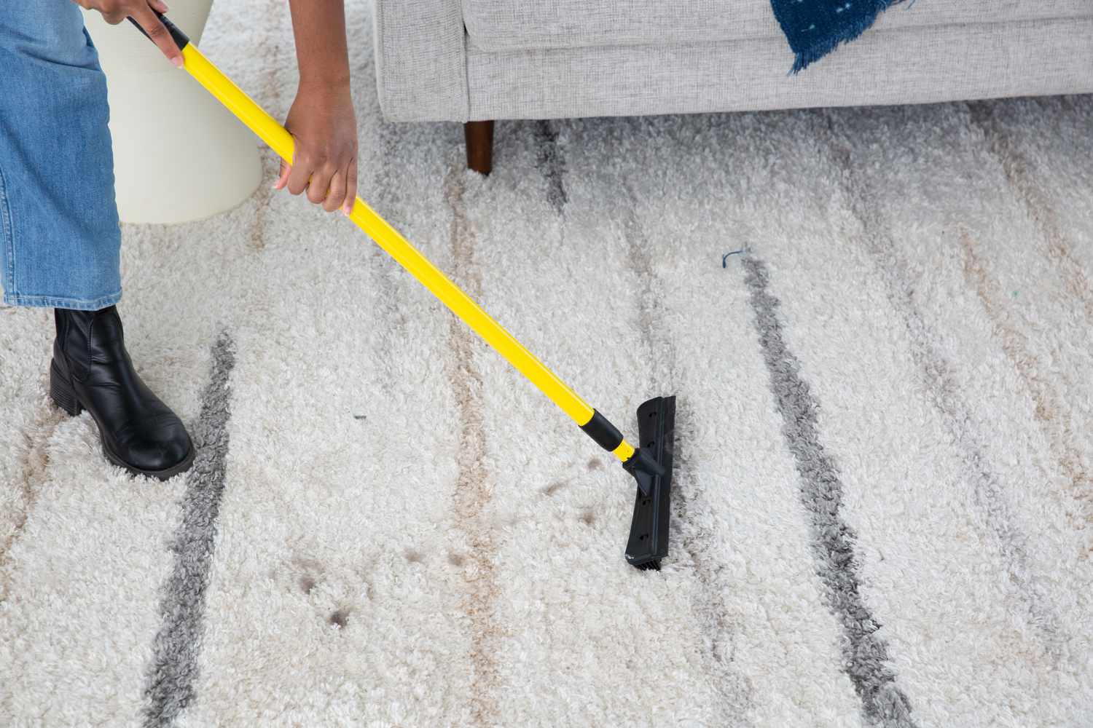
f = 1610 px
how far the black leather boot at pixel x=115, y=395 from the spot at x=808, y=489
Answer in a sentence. The spot at x=808, y=489 lies at a distance from the black leather boot at pixel x=115, y=395 of about 1.10 m.
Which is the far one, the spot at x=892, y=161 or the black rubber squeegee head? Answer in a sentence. Between the spot at x=892, y=161 and the black rubber squeegee head, the more distant from the lens is the spot at x=892, y=161.
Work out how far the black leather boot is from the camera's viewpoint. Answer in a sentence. From the viewpoint of this photo, the black leather boot is 2.54 m away.
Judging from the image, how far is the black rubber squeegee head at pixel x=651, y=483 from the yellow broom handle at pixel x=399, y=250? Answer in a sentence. The straight-line distance between the black rubber squeegee head at pixel x=651, y=483 and the yellow broom handle at pixel x=399, y=250 is 0.54 m.
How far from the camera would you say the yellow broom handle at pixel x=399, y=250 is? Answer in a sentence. The z-distance from the camera to the yellow broom handle at pixel x=399, y=250 is 2.28 m.
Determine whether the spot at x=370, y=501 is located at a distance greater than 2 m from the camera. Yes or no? yes
